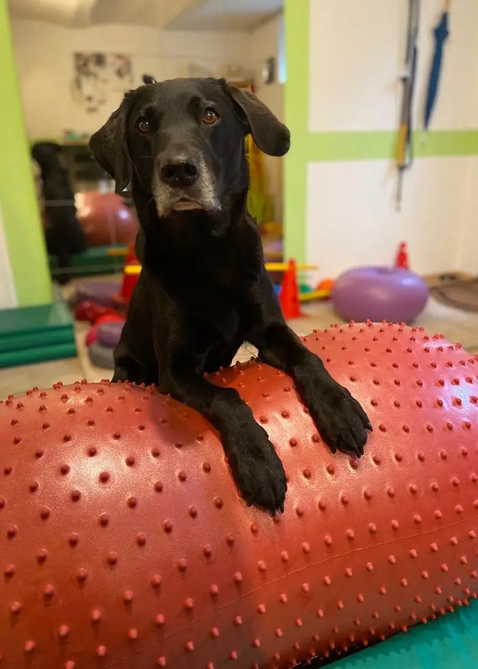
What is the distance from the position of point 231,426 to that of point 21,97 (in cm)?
283

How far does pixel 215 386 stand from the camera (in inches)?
39.1

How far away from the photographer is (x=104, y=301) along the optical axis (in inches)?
134

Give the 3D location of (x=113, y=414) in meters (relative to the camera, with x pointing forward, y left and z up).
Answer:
(0.93, 0.22, -0.14)

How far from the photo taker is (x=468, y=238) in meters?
4.21

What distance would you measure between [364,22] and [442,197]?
1.40 metres

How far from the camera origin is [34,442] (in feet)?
2.81

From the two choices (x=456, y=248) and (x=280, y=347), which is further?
(x=456, y=248)

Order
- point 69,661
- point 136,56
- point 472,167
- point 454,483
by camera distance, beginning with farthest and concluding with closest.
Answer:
point 472,167 → point 136,56 → point 454,483 → point 69,661

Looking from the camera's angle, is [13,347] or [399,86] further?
[399,86]

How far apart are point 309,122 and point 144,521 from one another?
3256 millimetres

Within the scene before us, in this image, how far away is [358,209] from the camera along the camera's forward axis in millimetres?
3828

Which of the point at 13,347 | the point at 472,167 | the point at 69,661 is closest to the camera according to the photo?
the point at 69,661

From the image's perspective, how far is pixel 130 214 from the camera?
12.7 feet

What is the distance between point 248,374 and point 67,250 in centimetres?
307

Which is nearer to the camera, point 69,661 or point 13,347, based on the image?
point 69,661

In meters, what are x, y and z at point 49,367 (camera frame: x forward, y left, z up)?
(2.68, 0.97, -0.17)

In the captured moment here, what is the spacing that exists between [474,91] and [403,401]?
3789 mm

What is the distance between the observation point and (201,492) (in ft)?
2.76

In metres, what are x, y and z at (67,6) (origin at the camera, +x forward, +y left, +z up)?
(3.07, 1.01, 1.92)

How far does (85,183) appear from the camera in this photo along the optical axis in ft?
11.9

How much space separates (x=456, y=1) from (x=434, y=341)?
3481 mm

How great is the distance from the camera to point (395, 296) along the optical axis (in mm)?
2998
